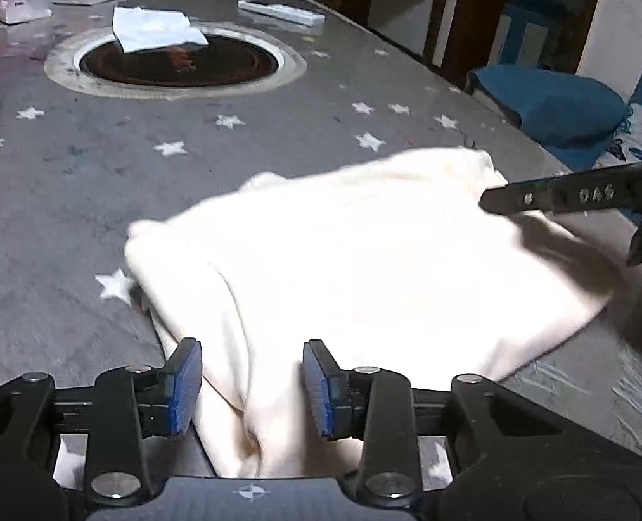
(1) Give me the depth of the point at (333, 206). Reply in plain English.
Solution: Close to 25.7 centimetres.
(2) Give me the depth of the point at (340, 99). Reply in plain English.
Solution: Close to 46.4 centimetres.
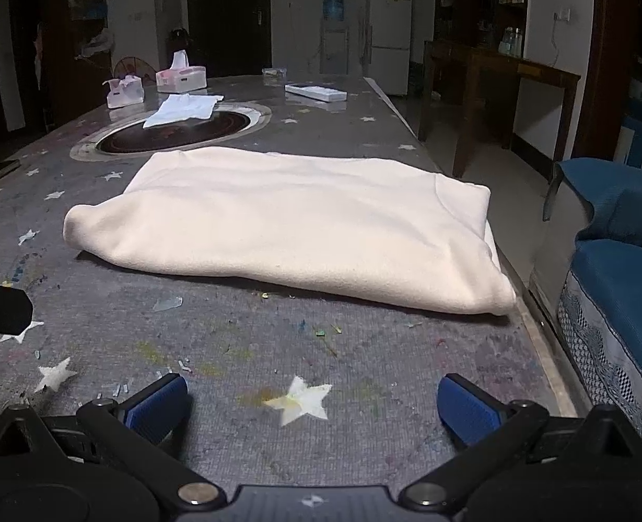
(3) Give me the depth of the point at (491, 162). Reply in plain English.
Solution: Close to 250.6 centimetres.
(4) Give me the depth of the point at (512, 254). Reply in plain English.
Solution: Close to 152.3 centimetres.
